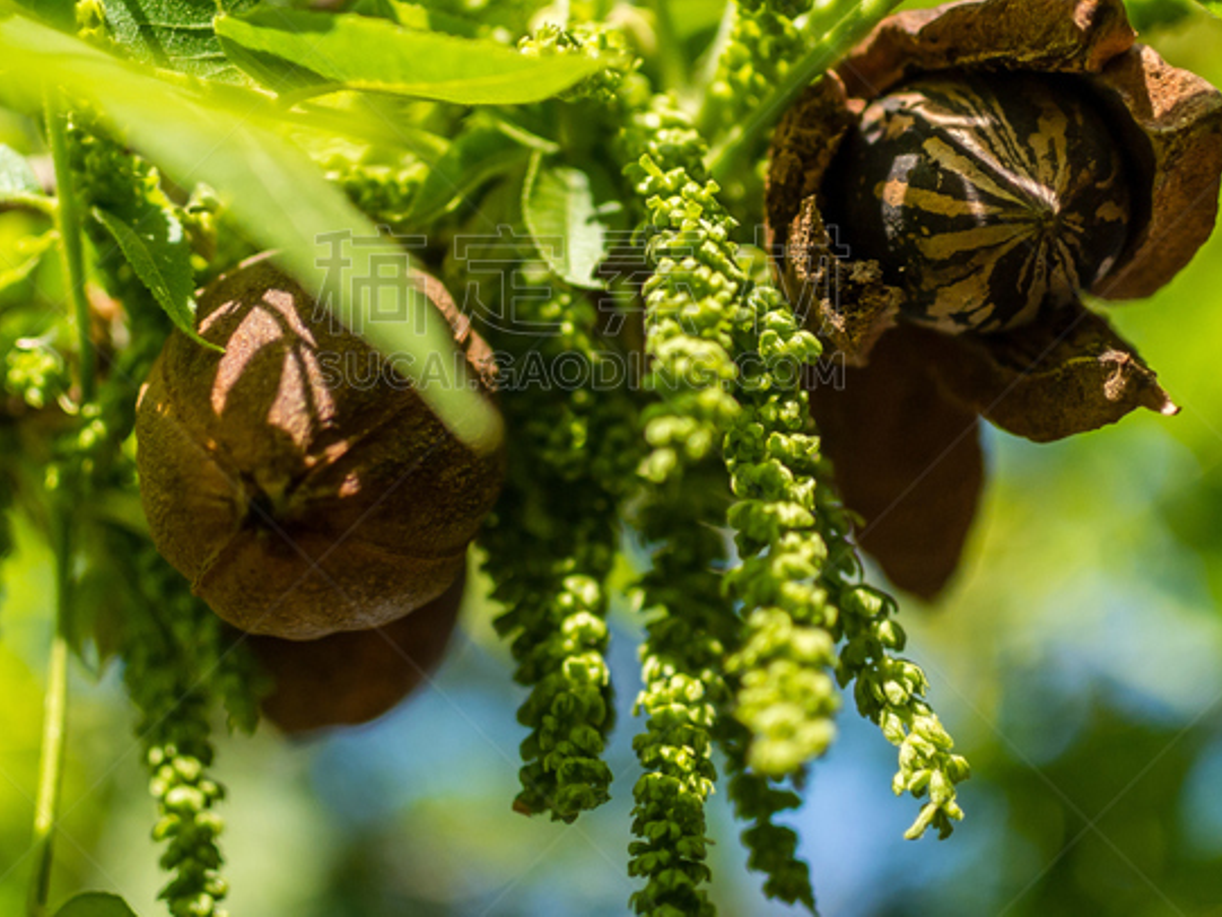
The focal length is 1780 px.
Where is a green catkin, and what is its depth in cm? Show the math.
Position in the image: (561, 556)
Endpoints: (552, 276), (561, 818)
Size in pixels = sqrt((561 - 552)^2 + (818 - 276)^2) = 542 px
Physical size ≈ 4.3 cm
Distance = focal length * physical size / size in pixels = 1780 * 4.3 / 542 = 14.1 cm
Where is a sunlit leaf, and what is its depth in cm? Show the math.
Position in the image: (394, 57)
Endpoints: (222, 39), (588, 75)
Size in pixels = sqrt((588 - 222)^2 + (75 - 39)^2) = 368 px
Physical size ≈ 2.4 cm
Distance = focal length * physical size / size in pixels = 1780 * 2.4 / 368 = 11.6 cm
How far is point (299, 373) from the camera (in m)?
0.134
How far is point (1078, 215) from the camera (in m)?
0.136
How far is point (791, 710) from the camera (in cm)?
10.0
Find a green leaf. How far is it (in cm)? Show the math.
Position in the image: (315, 242)
Endpoints: (111, 102), (500, 428)
Size in pixels = sqrt((500 - 111)^2 + (428 - 102)^2) = 508 px
Physical size ≈ 3.0 cm
Distance = focal length * physical size / size in pixels = 1780 * 3.0 / 508 = 10.5 cm
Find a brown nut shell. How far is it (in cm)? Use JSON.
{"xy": [1001, 41], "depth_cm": 13.8}
